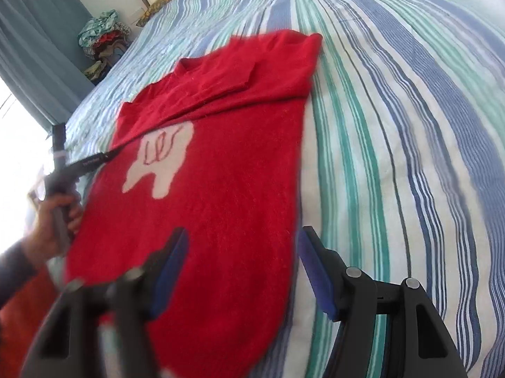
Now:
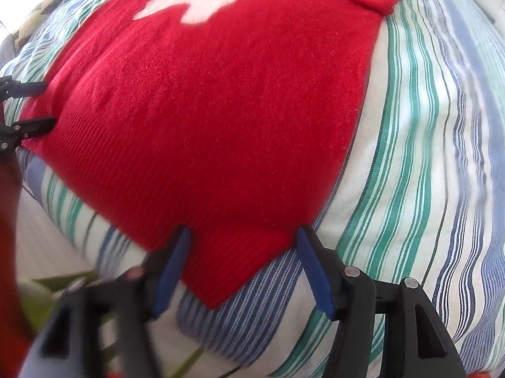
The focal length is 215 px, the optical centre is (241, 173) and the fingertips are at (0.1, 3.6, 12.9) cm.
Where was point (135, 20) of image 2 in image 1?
[123, 195]
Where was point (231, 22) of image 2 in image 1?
[185, 190]
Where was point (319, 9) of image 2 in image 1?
[243, 137]
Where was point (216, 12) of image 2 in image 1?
[173, 180]
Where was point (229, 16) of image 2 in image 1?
[183, 182]
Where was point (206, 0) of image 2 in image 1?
[165, 166]
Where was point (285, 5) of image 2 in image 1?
[217, 149]
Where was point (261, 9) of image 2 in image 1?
[201, 164]
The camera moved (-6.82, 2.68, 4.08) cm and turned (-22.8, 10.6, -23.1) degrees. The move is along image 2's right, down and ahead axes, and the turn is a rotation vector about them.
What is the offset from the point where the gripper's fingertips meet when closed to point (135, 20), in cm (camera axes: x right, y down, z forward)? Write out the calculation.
Same point in image 1: (123, 195)
Lens distortion: too large to triangulate
Depth by eye ≈ 15.9 cm
Right of the camera ≈ -10.9 cm
Down from the camera ≈ -15.9 cm
From the fingertips = (right, down, depth) - fingertips = (-10.9, -15.9, 15.9) - (0.1, 3.6, 12.9) = (-11.0, -19.5, 3.0) cm
Between the fingers? no
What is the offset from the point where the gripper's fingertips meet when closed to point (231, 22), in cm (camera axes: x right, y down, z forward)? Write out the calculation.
Same point in image 1: (185, 190)
Lens distortion: large, but it has little effect on this depth
Without the rotation = (185, 190) rotated by (22.8, -10.6, 23.1) degrees = (151, 65)
Shift in x = 151 - 231 = -80 px
Pixels from centre = 151 - 241 = -90 px
Depth = (focal length * move right - pixels from centre * move ahead) / shift = (215 * (-6.82) - (-90) * 4.08) / (-80) = (-1466.3 - (-367.2)) / (-80) = -1099.1 / (-80) = 13.7 cm
Right of the camera ≈ -0.8 cm
Down from the camera ≈ -11.8 cm
From the fingertips = (right, down, depth) - fingertips = (-0.8, -11.8, 13.7) - (0.1, 3.6, 12.9) = (-0.9, -15.4, 0.8) cm
Between the fingers? no
